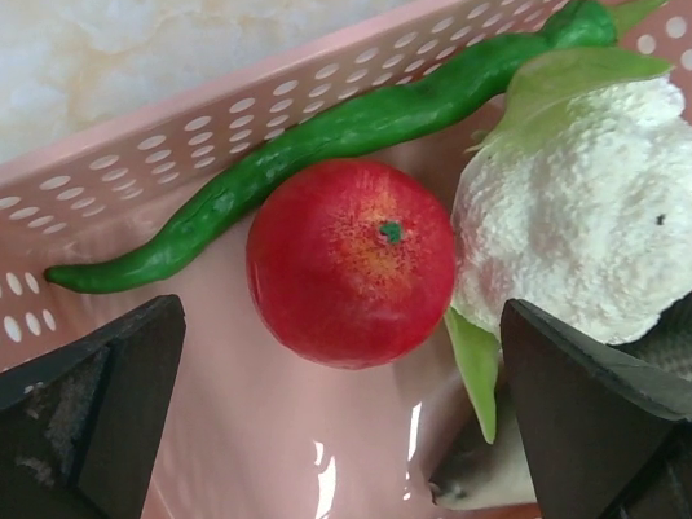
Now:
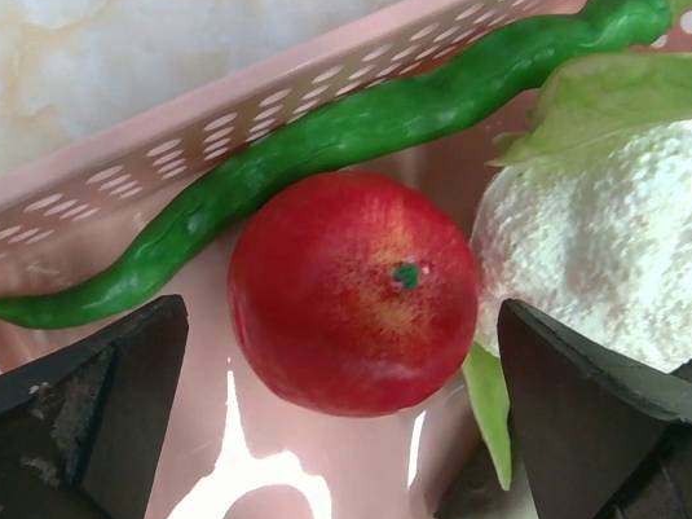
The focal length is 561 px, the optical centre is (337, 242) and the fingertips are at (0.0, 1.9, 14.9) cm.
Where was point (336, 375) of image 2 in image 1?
[331, 313]
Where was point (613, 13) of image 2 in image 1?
[565, 29]
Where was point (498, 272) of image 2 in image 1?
[473, 239]
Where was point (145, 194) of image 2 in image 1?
[181, 183]
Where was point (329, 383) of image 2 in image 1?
[325, 321]
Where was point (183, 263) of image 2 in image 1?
[209, 240]
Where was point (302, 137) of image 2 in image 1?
[310, 134]
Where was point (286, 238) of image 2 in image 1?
[292, 205]
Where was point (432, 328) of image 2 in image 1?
[413, 275]
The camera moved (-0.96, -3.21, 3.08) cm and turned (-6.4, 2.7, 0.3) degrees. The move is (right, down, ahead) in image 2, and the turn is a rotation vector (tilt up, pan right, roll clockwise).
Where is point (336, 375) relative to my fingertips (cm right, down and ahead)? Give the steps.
In image 1: (331, 313)
Lens distortion: small
Without the rotation = (331, 313) rotated by (6.4, -2.7, -0.3) degrees = (305, 250)
Parallax in y = 250 − 375 = -125 px
Pixels from centre = 250 − 242 = 8 px
Depth = (focal length × move down − pixels from centre × move ahead) / parallax = (561 × (-3.21) − 8 × 3.08) / (-125) = (-1800.81 − 24.64) / (-125) = -1825.45 / (-125) = 14.6 cm
Right of the camera = (x − centre x) × depth / focal length = (336 − 337) × 14.6 / 561 = 0.0 cm
Down from the camera = (y − centre y) × depth / focal length = (375 − 242) × 14.6 / 561 = 3.5 cm
Offset = (right, down, depth) − fingertips = (0.0, 3.5, 14.6) − (0.0, 1.9, 14.9) = (0.0, 1.6, -0.3) cm
Between the fingers? yes
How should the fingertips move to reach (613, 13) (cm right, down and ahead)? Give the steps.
In image 1: (565, 29)
Lens distortion: small
Without the rotation = (565, 29) rotated by (6.4, -2.7, -0.3) degrees = (544, -43)
Parallax in x = 544 − 613 = -69 px
Pixels from centre = 544 − 337 = 207 px
Depth = (focal length × move right − pixels from centre × move ahead) / parallax = (561 × (-0.96) − 207 × 3.08) / (-69) = (-538.56 − 637.56) / (-69) = -1176.12 / (-69) = 17.0 cm
Right of the camera = (x − centre x) × depth / focal length = (613 − 337) × 17.0 / 561 = 8.4 cm
Down from the camera = (y − centre y) × depth / focal length = (13 − 242) × 17.0 / 561 = -6.9 cm
Offset = (right, down, depth) − fingertips = (8.4, -6.9, 17.0) − (0.0, 1.9, 14.9) = (8.4, -8.8, 2.1) cm
Between the fingers? no
